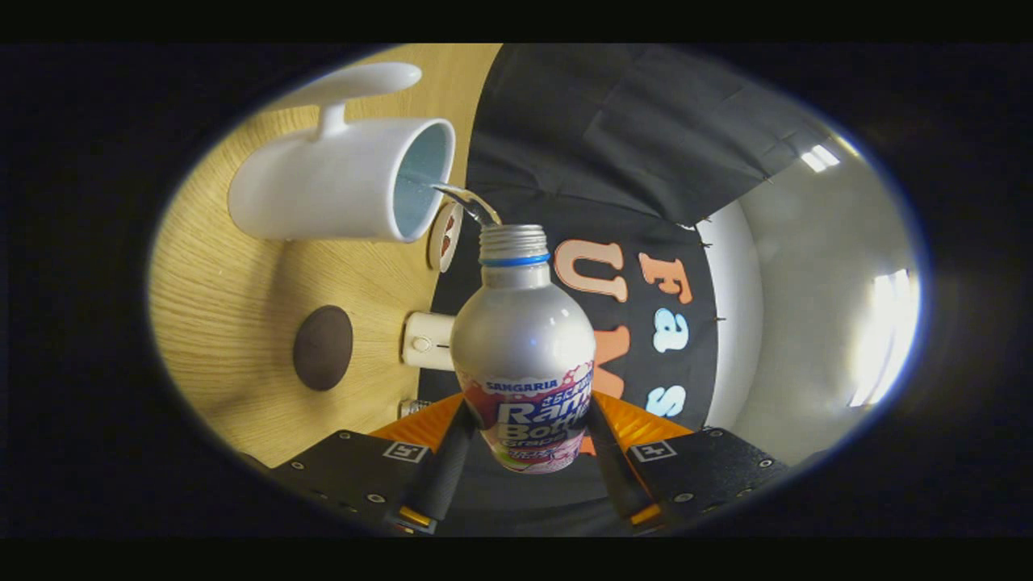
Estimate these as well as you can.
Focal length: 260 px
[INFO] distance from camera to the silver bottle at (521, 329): 9.2 centimeters.
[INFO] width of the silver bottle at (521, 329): 5.7 centimeters.
